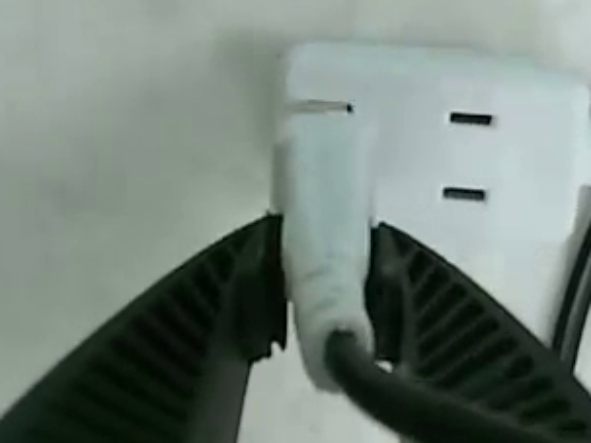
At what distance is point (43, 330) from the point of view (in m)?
0.166

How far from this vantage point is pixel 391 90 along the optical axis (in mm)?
143

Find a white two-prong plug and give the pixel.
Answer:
(315,192)

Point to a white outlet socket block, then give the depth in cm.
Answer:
(449, 149), 14.5 cm

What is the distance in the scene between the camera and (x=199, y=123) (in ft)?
0.498

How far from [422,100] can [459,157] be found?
1.2 cm

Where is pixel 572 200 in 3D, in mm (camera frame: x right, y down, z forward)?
(47, -4, 146)

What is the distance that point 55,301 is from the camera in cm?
16.4

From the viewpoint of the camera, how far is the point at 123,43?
149mm

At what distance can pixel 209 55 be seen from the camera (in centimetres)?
14.8

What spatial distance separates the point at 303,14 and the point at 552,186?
0.167 feet

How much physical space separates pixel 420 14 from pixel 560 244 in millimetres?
48

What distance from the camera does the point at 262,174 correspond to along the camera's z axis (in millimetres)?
154

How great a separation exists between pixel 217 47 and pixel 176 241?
0.115ft

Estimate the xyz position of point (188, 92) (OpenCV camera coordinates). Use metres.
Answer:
(-0.018, -0.022, 0.150)

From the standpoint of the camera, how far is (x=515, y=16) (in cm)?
14.2
